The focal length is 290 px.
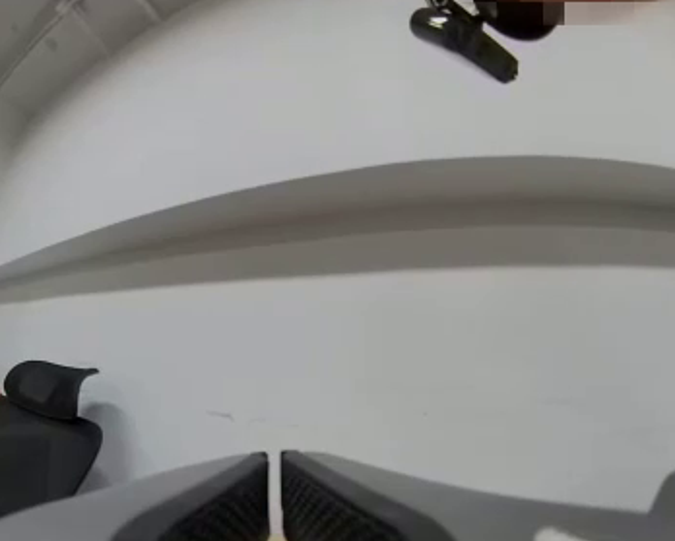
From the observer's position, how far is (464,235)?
64.0cm

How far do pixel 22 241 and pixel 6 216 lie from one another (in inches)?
20.91

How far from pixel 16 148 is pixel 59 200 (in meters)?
1.705

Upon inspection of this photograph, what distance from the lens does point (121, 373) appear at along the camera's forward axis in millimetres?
662

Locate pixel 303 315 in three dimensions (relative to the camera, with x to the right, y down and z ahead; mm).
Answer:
(-73, 98, 636)

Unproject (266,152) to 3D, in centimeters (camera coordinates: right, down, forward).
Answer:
(-14.8, -26.9, 62.8)

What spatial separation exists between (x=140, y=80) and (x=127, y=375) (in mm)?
1246

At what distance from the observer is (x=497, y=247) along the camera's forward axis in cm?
61.8

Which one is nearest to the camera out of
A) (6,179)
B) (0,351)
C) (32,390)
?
(32,390)

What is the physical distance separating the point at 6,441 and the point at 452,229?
119.5 cm

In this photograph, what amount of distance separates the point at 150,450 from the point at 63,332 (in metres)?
0.639

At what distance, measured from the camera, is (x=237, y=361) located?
2.038 feet

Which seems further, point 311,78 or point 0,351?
point 0,351

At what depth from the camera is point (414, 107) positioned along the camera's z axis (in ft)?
1.959

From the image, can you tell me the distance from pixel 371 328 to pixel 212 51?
112.0 centimetres

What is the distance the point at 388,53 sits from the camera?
688mm

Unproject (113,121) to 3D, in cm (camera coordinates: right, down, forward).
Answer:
(-86.6, -65.8, 92.3)

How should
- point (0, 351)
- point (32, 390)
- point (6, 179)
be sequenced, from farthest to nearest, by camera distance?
point (6, 179)
point (0, 351)
point (32, 390)

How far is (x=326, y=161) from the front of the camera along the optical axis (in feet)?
1.908

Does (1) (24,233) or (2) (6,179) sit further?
(2) (6,179)

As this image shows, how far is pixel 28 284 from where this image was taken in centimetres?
93.3

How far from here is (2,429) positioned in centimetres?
36.3

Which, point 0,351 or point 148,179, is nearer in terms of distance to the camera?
point 148,179
